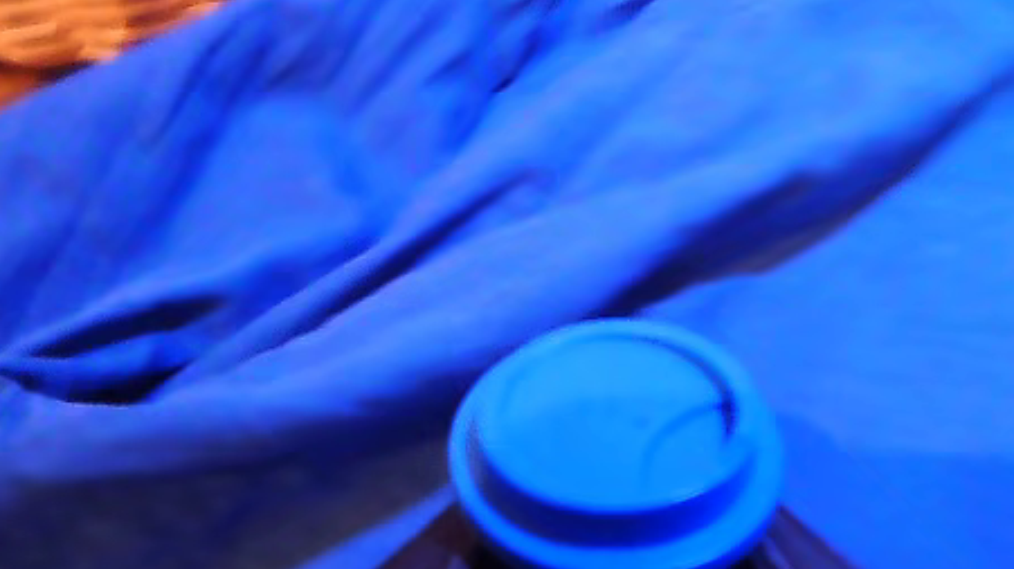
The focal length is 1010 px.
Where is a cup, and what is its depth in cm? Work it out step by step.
Location: (617, 457)
Opposite edges: (499, 563), (782, 452)
Span in pixels = sqrt((782 - 499)^2 + (563 - 452)^2) = 304 px
Physical span: about 3.0 cm
Depth = focal length * physical span / span in pixels = 1010 * 3.0 / 304 = 10.0 cm
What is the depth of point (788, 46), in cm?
27.8
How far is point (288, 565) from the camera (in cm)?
19.6
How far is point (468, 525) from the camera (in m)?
0.100
